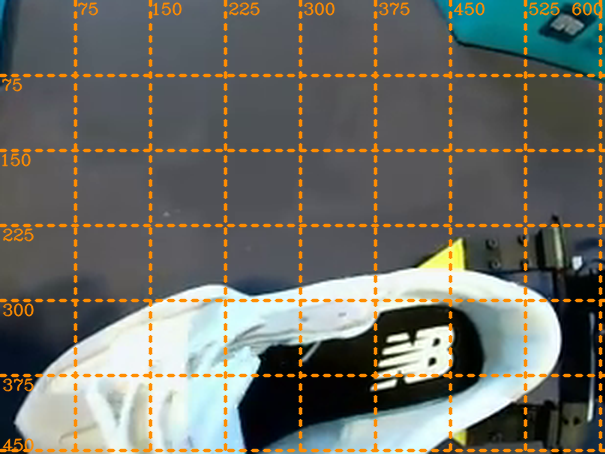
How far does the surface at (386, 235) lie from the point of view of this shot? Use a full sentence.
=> In this image, the depth of the surface at (386, 235) is roughly 28.5 cm.
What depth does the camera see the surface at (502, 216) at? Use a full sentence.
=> The picture puts the surface at (502, 216) at a depth of 31.3 cm.
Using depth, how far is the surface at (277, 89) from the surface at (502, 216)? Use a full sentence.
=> The 3D distance between the surface at (277, 89) and the surface at (502, 216) comes to 20.0 cm.
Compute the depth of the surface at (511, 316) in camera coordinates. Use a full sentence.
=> The z-distance from the camera to the surface at (511, 316) is 19.3 cm.
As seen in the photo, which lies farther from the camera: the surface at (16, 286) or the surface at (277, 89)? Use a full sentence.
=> Comparing the surface at (16, 286) with the surface at (277, 89), the object at greater depth is the surface at (277, 89).
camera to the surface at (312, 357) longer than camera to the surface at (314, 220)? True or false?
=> false
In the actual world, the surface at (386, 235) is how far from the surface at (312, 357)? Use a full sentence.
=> The distance from the surface at (386, 235) to the surface at (312, 357) is 10.6 cm.
